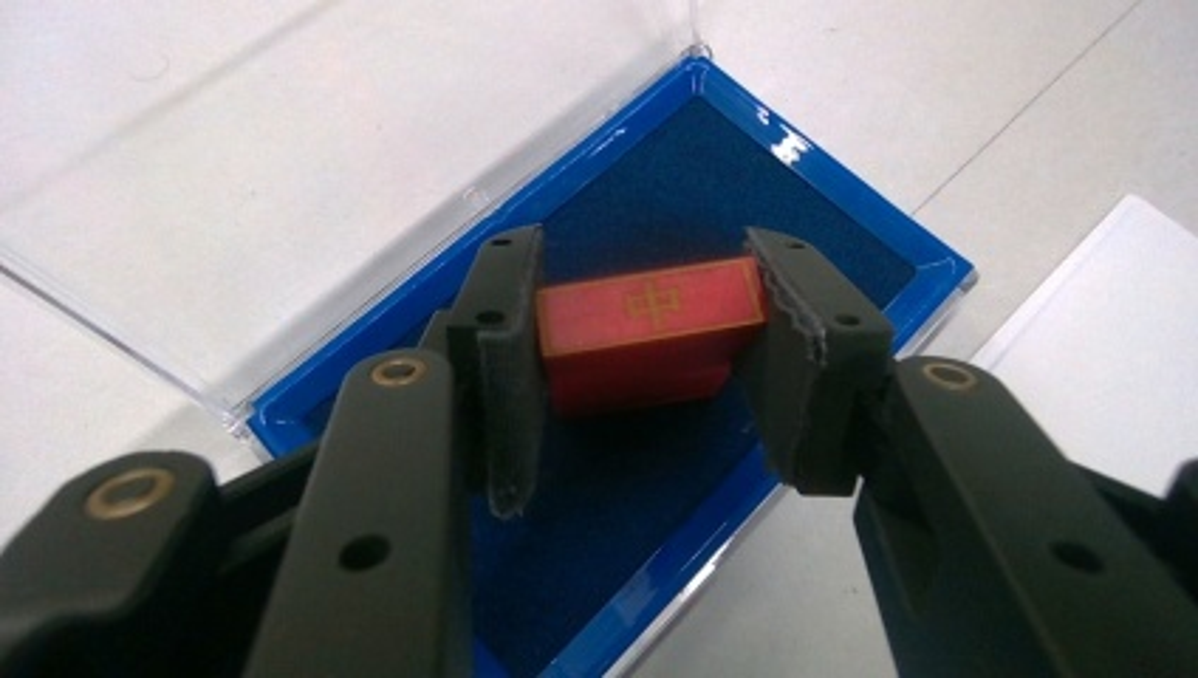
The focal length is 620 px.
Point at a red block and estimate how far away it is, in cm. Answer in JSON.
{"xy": [651, 340], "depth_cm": 9.3}
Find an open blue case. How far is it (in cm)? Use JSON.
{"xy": [832, 213], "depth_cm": 13.8}
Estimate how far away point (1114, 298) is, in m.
0.146
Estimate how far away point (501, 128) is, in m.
0.163
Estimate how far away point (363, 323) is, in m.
0.126
